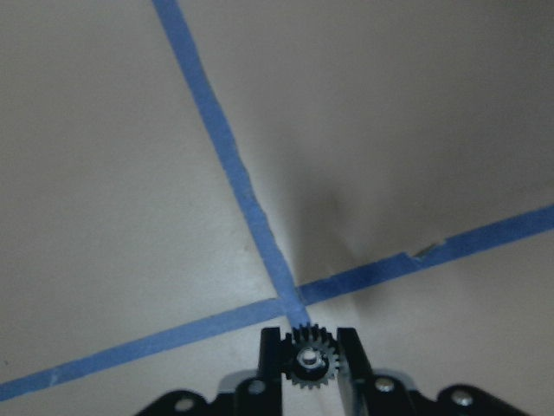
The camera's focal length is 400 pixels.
Operator: i need the depth for the spot at pixel (260, 84)
No need to be exact. Tell me briefly.
Robot: Somewhere near 17cm.
Operator: i need the depth for the spot at pixel (150, 237)
No need to be exact. Tell me briefly.
Robot: Somewhere near 19cm.
Operator: i need the depth for the spot at pixel (349, 295)
No need to be exact. Tell me briefly.
Robot: Somewhere near 18cm.
Operator: i need the depth for the spot at pixel (42, 143)
No need to be exact. Tell me briefly.
Robot: Somewhere near 19cm.
Operator: i need the depth for the spot at pixel (23, 237)
No need to be exact. Tell me briefly.
Robot: Somewhere near 20cm.
Operator: i need the depth for the spot at pixel (227, 161)
No need to be exact. Tell me briefly.
Robot: Somewhere near 18cm.
Operator: Kindly provide the distance between the spot at pixel (349, 295) and the spot at pixel (150, 237). No need to be exact. Tell me briefly.
Robot: About 10cm, straight-line.
